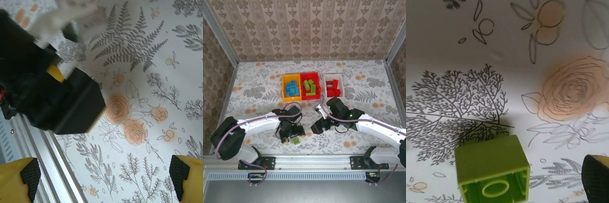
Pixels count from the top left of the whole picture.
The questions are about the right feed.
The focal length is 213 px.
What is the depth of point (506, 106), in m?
0.10
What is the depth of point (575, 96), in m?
0.11
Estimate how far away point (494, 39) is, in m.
0.08
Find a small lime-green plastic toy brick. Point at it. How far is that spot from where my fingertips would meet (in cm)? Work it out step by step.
Where the fingertips would meet: at (491, 166), depth ~ 9.4 cm
Small lime-green plastic toy brick: at (493, 169), depth ~ 9.1 cm
Ahead = object depth - fingertip depth = 9.1 - 9.4 = -0.3 cm
Right of the fingertips ~ 0.1 cm
Down from the fingertips ~ 0.1 cm
Total distance = sqrt(ahead**2 + right**2 + down**2) = sqrt((-0.3)**2 + 0.1**2 + 0.1**2) = 0.3 cm
